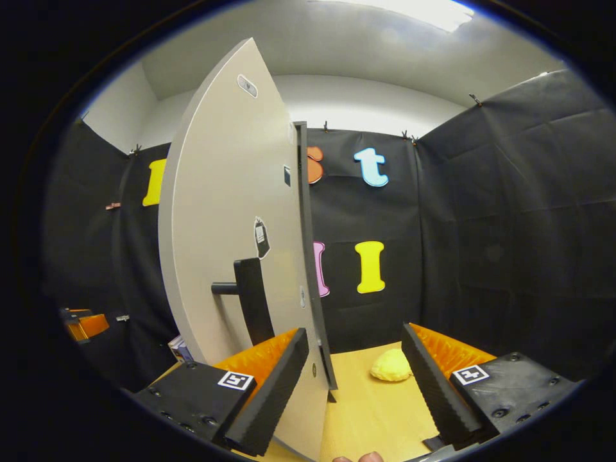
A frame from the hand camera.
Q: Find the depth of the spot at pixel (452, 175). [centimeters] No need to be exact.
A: 77 cm
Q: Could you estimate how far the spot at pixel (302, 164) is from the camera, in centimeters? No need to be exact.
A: 45 cm
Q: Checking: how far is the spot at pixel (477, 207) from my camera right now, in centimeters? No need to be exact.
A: 63 cm
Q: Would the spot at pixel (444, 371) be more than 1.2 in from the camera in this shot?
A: yes
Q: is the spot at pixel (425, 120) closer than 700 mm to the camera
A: no
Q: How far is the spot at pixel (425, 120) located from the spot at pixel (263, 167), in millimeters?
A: 1812 mm
